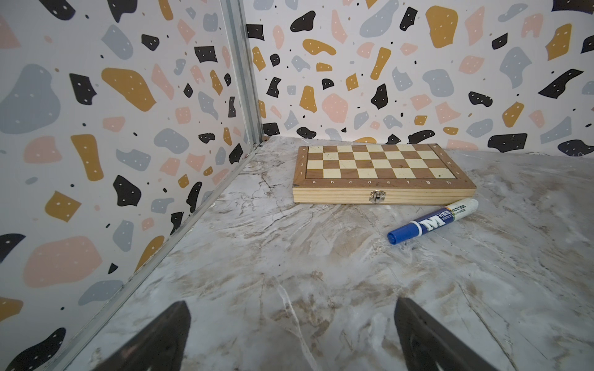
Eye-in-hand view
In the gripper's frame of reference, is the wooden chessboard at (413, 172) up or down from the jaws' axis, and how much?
Down: 2.1 cm
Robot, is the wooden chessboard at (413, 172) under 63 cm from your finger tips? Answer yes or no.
Yes
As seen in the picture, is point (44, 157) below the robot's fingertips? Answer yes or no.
No
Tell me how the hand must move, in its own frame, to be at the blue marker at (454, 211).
Right: 19.6 cm, down: 4.4 cm and forward: 15.3 cm
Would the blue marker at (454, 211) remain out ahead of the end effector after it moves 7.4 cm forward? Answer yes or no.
Yes
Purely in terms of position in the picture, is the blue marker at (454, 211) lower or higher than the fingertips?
Higher
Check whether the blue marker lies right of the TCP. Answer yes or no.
Yes
